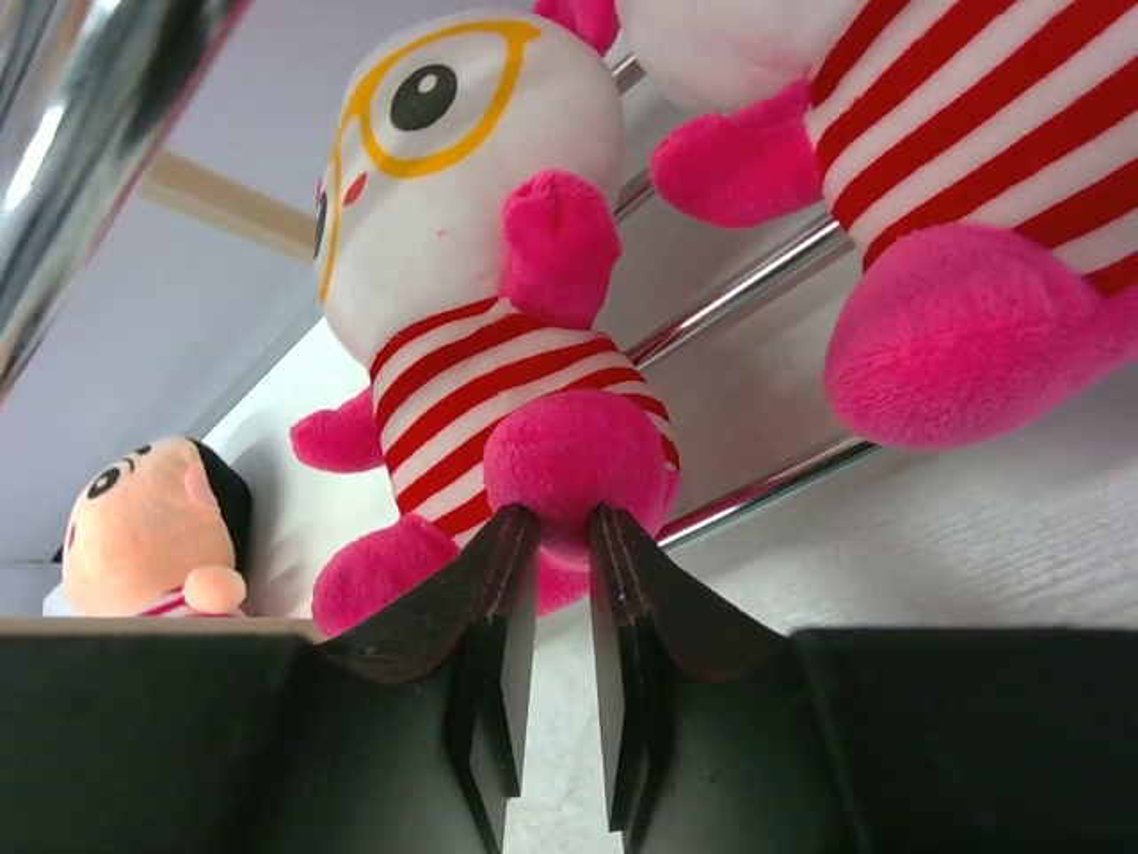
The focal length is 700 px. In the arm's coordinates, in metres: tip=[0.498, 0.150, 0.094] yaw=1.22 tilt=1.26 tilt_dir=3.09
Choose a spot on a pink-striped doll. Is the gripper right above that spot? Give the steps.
Pink-striped doll: at (962, 132)
Going straight down, the gripper lands at: (752, 546)
Offset right in the picture ≈ 0.086 m
Offset up in the picture ≈ 0.057 m
Picture right, in the arm's axes = (cos(yaw), sin(yaw)) = (cos(1.22), sin(1.22)) = (0.344, 0.939)
Picture up, in the arm's axes = (-sin(yaw), cos(yaw)) = (-0.939, 0.344)
Move = offset right × picture right + offset up × picture up = 0.086 × (0.344, 0.939) + 0.057 × (-0.939, 0.344) = (-0.024, 0.100) m
New position = tip + move = (0.498, 0.150) + (-0.024, 0.100) = (0.474, 0.250) m
Distance to move = √((-0.024)² + 0.100²) = 0.103 m
Lined up (within 0.02 m)? 0.103 ≥ 0.02, so no
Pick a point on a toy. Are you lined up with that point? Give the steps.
Toy: at (155, 547)
Going straight down, the gripper lands at: (752, 546)
Offset right in the picture ≈ -0.300 m
Offset up in the picture ≈ 0.015 m
Picture right, in the arm's axes = (cos(yaw), sin(yaw)) = (cos(1.22), sin(1.22)) = (0.344, 0.939)
Picture up, in the arm's axes = (-sin(yaw), cos(yaw)) = (-0.939, 0.344)
Move = offset right × picture right + offset up × picture up = -0.300 × (0.344, 0.939) + 0.015 × (-0.939, 0.344) = (-0.117, -0.277) m
New position = tip + move = (0.498, 0.150) + (-0.117, -0.277) = (0.381, -0.127) m
Distance to move = √((-0.117)² + (-0.277)²) = 0.301 m
Lined up (within 0.02 m)? 0.301 ≥ 0.02, so no
